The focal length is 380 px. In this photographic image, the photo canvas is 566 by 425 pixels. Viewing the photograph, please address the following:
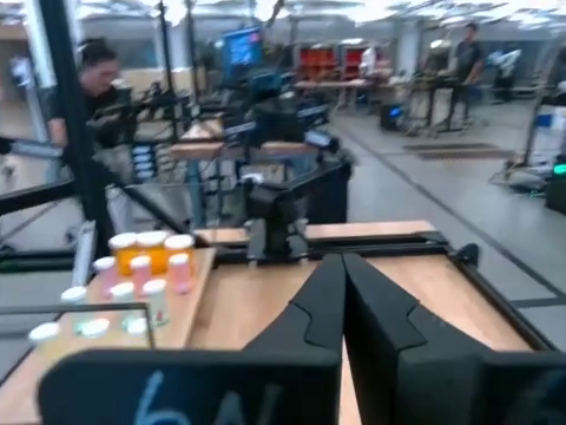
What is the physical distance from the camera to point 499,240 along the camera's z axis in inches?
116.93

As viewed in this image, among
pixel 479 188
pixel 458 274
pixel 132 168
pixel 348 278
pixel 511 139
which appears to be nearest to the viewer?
pixel 348 278

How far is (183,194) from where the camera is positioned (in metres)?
2.803

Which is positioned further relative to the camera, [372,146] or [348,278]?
[372,146]

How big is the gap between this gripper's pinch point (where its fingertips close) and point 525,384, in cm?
7.5

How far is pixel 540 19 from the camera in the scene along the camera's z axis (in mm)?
4906

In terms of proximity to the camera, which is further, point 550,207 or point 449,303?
point 550,207

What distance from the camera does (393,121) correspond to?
5.760m

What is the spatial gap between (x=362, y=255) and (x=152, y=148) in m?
1.667

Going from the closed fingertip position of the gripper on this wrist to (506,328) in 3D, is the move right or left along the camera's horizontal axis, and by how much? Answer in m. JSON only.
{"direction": "right", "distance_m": 0.340}

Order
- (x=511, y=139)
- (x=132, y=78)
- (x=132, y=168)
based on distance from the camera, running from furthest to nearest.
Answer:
(x=511, y=139) > (x=132, y=78) > (x=132, y=168)

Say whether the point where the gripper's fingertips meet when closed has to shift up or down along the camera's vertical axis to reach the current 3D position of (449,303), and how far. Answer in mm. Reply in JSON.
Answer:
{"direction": "down", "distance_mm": 143}

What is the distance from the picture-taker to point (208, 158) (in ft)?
6.826

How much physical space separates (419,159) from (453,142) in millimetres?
907

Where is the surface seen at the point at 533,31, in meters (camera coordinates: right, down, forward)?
(3.430, -2.478, 4.986)

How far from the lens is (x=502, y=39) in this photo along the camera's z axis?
510.7 centimetres

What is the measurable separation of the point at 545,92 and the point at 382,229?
438.6cm

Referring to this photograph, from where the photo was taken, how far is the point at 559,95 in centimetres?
383.4

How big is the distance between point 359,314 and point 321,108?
0.616 metres

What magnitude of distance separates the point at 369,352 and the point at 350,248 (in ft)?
2.598

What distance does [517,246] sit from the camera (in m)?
2.856

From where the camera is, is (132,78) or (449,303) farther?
(132,78)

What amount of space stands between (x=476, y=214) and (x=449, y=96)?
2742 mm

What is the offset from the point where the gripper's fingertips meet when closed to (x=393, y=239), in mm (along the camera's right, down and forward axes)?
(245, 44, 783)

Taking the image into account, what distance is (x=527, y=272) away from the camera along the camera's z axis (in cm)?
249.9

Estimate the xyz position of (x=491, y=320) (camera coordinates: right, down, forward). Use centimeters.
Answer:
(34.3, 17.7, 60.8)

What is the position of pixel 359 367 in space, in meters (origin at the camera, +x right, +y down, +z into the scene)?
(0.017, 0.035, 0.085)
